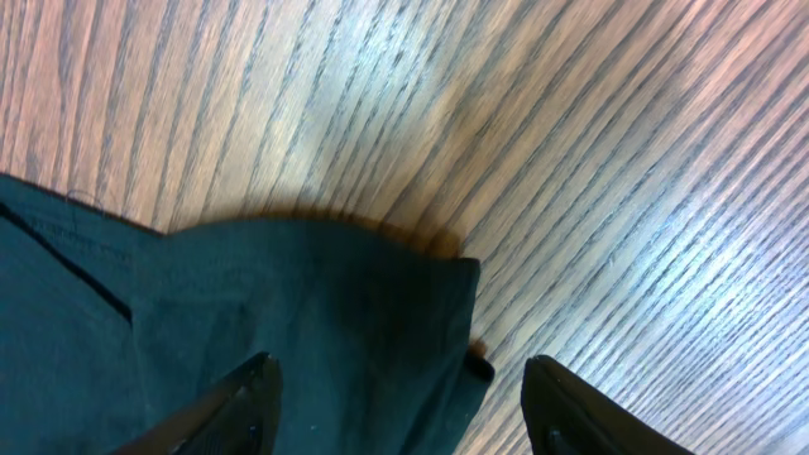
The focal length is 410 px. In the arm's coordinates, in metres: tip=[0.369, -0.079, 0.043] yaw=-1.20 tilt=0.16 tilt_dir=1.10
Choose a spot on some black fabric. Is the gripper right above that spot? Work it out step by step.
Black fabric: pixel (139, 310)
Spot straight below the gripper: (416, 284)
Offset right in the image: about -0.109 m
Offset up in the image: about -0.019 m
Image right, in the arm's axes = (cos(yaw), sin(yaw)) = (cos(-1.20), sin(-1.20)) = (0.362, -0.932)
Image up, in the arm's axes = (-sin(yaw), cos(yaw)) = (0.932, 0.362)
Move = offset right * image right + offset up * image up = -0.109 * (0.362, -0.932) + (-0.019) * (0.932, 0.362) = (-0.057, 0.095) m
Goal = tip + move = (0.369, -0.079) + (-0.057, 0.095) = (0.312, 0.016) m
Length of the move = sqrt((-0.057)^2 + 0.095^2) = 0.111 m
Lined up (within 0.02 m)? 0.111 >= 0.02, so no
